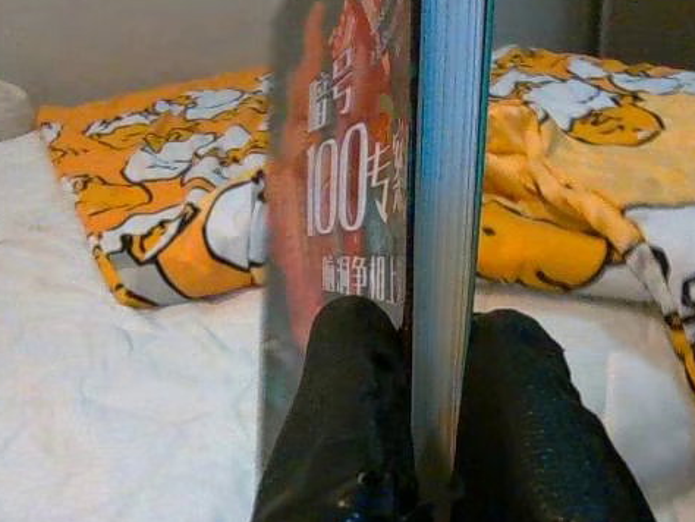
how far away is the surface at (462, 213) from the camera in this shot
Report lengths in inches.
3.0 inches
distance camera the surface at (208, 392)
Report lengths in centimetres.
42.7 centimetres
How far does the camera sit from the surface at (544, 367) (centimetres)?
7.2 centimetres
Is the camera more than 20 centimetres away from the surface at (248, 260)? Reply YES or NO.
YES
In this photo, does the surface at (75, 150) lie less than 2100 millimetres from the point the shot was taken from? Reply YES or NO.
YES
